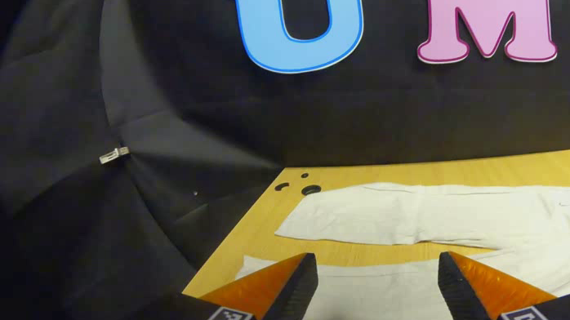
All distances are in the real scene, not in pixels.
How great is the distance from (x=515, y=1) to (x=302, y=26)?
46.9 cm

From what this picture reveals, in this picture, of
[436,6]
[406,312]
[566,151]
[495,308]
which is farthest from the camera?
[566,151]

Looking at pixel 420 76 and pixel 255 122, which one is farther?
pixel 255 122

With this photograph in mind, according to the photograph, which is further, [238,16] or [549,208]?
[238,16]

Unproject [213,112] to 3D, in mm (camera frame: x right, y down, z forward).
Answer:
(-212, -146, 725)

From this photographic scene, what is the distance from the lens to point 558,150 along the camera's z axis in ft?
1.43

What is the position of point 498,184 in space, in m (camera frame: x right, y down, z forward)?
(0.482, 0.079, 0.454)

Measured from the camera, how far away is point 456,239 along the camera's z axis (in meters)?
0.37

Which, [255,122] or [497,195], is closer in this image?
[497,195]

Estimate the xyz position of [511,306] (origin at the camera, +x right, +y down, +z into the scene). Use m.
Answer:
(0.081, 0.074, 0.060)

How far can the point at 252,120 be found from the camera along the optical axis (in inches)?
27.83

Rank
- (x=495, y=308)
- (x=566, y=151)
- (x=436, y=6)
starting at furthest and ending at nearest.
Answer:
(x=566, y=151), (x=436, y=6), (x=495, y=308)

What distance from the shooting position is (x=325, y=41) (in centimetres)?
49.5

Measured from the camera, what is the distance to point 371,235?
456 mm

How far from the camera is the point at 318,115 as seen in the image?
0.64 m

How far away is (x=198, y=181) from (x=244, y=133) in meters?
0.25

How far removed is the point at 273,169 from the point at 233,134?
182mm

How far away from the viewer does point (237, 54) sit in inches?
23.09

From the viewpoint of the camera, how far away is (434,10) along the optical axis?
370 mm

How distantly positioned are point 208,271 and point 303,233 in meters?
0.23

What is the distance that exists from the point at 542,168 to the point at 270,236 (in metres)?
0.71

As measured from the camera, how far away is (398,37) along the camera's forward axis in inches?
17.27
